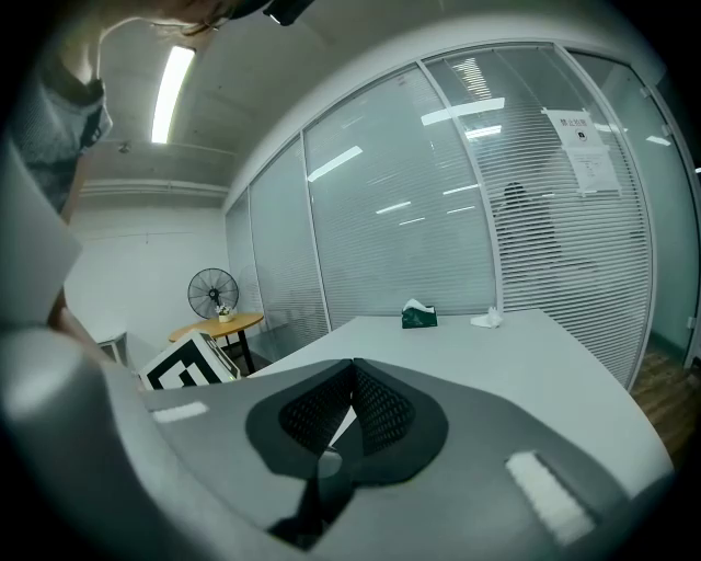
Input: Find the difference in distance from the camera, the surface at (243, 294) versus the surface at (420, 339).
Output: 158.2 cm.
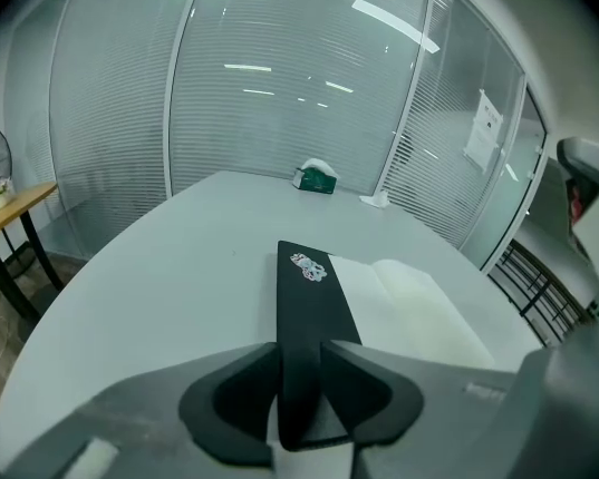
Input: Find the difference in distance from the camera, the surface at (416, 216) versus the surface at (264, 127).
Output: 30.9 cm.
